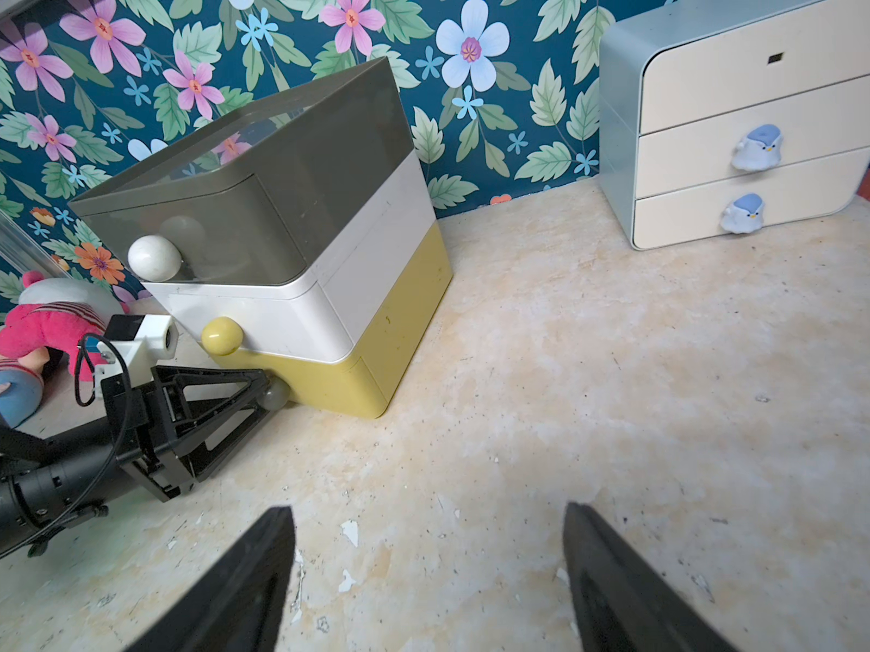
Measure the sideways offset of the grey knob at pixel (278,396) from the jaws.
Left 5.0 in.
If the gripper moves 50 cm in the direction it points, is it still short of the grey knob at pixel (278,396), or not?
No.
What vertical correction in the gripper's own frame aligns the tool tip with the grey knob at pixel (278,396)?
Down 4.5 in.
